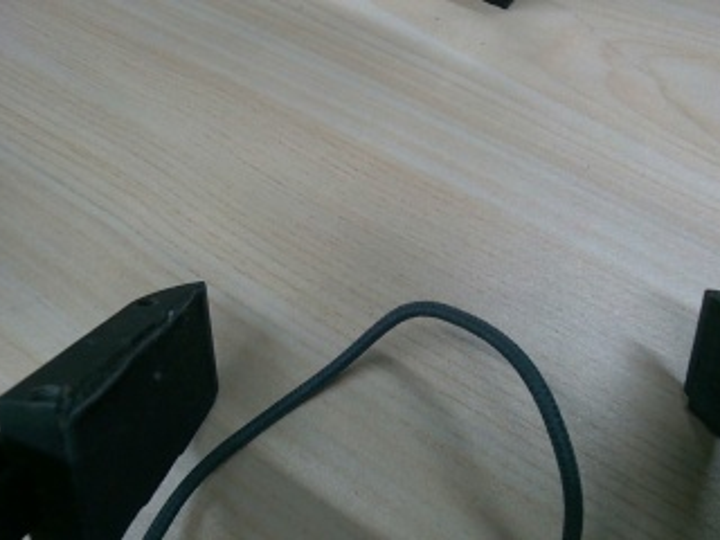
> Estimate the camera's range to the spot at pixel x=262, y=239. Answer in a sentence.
The spot at pixel x=262, y=239 sits about 4.6 inches away.
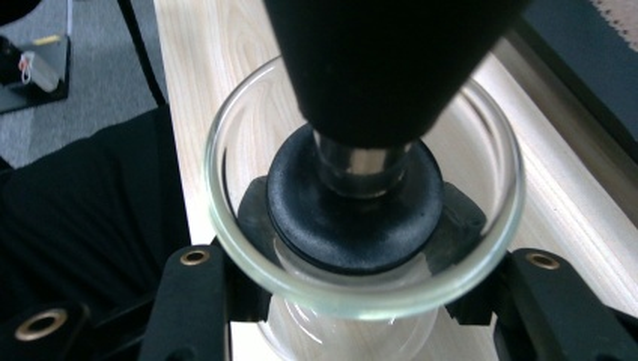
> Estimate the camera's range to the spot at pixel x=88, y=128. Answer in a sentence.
The spot at pixel x=88, y=128 sits about 40.5 inches away.
